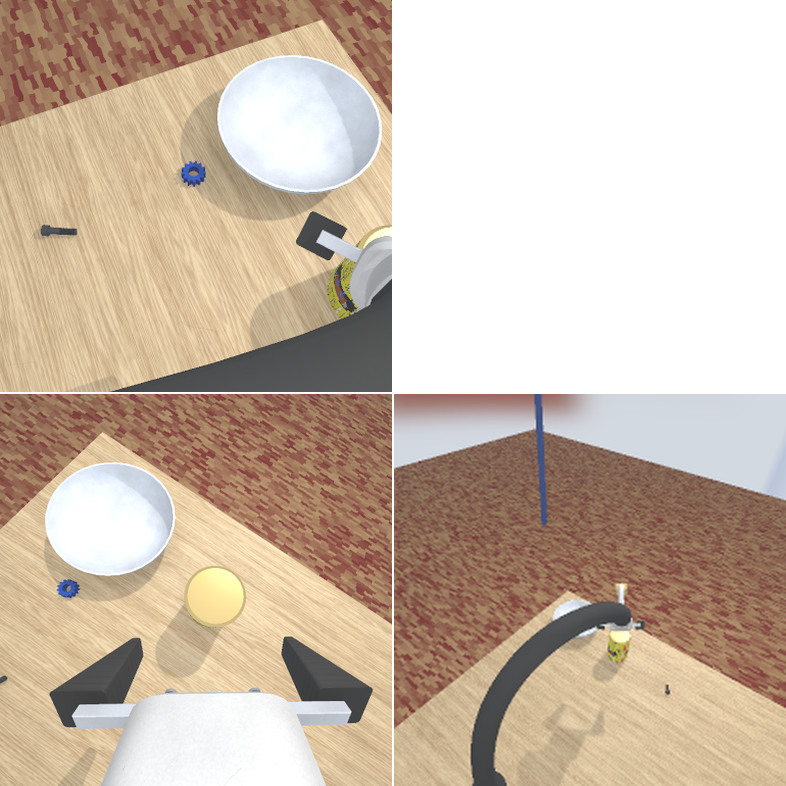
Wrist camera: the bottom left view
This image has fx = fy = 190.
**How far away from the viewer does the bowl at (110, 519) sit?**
Measured from the camera, the bowl at (110, 519) is 35.7 cm away.

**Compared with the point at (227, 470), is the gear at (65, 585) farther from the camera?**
no

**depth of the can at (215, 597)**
The distance from the camera to the can at (215, 597) is 22.3 cm.

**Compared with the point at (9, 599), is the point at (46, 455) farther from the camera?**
yes

